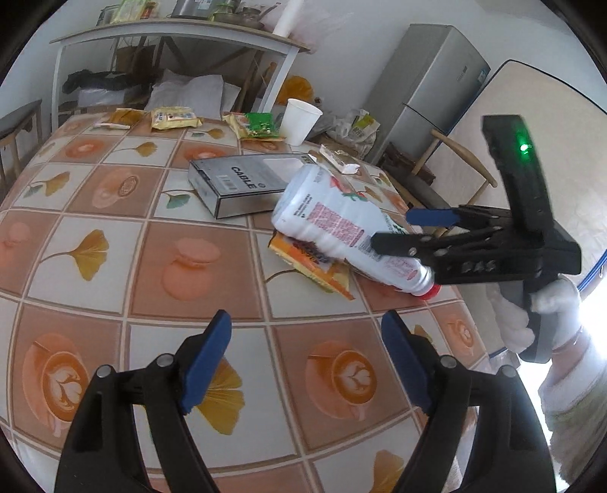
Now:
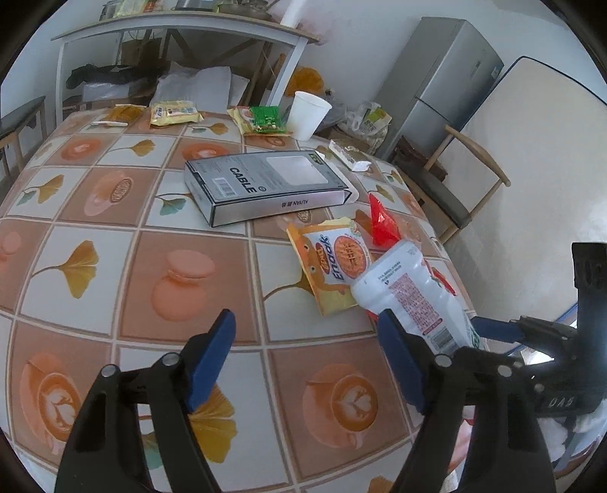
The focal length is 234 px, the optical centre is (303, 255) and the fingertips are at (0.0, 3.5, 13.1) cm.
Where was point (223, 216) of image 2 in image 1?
[227, 209]
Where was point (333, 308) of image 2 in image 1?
[331, 291]
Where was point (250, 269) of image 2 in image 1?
[252, 256]
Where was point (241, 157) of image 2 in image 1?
[240, 158]
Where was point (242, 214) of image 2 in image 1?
[244, 208]
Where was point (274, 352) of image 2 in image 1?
[277, 328]
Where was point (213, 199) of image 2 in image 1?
[218, 192]
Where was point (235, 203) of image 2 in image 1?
[238, 197]
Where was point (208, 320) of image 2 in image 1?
[214, 300]
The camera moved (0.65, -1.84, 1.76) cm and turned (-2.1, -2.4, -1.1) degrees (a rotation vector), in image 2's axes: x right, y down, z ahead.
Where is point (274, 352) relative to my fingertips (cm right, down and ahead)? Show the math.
Match in image 1: (277, 328)
Lens distortion: too large to triangulate
Estimated depth ≈ 14.3 cm
Right of the camera ≈ -1.9 cm
Down from the camera ≈ 6.3 cm
Offset = (right, down, depth) - fingertips = (-1.9, 6.3, 14.3) - (0.0, 3.5, 13.1) = (-1.9, 2.8, 1.2) cm
Between the fingers? no
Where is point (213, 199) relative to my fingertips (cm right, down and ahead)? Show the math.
Match in image 1: (218, 192)
Lens distortion: small
Without the rotation = (218, 192) rotated by (2.1, 2.4, 1.1) degrees = (229, 182)
Disparity in y = 182 - 199 = -17 px
Pixels from centre = 182 - 255 = -73 px
Depth = (focal length * move down - pixels from centre * move ahead) / disparity = (234 * (-1.84) - (-73) * 1.76) / (-17) = (-430.56 - (-128.48)) / (-17) = -302.08 / (-17) = 17.8 cm
Right of the camera ≈ -7.4 cm
Down from the camera ≈ -4.6 cm
Offset = (right, down, depth) - fingertips = (-7.4, -4.6, 17.8) - (0.0, 3.5, 13.1) = (-7.4, -8.1, 4.7) cm
Between the fingers? no
